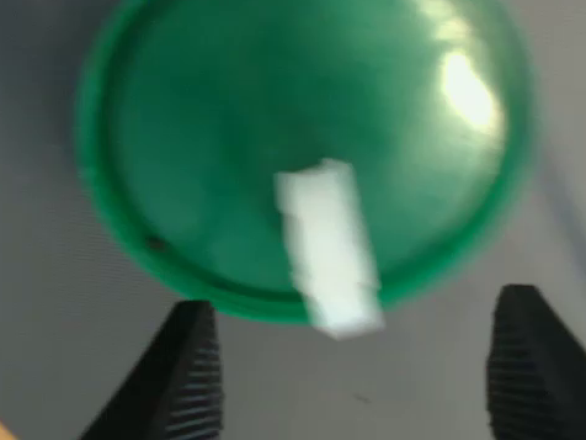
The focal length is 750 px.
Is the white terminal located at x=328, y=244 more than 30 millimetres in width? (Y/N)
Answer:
N.
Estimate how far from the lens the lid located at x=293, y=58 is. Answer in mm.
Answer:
147 millimetres.
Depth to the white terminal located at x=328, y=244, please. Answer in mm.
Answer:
157 millimetres.
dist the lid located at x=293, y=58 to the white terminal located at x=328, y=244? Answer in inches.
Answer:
1.6 inches.
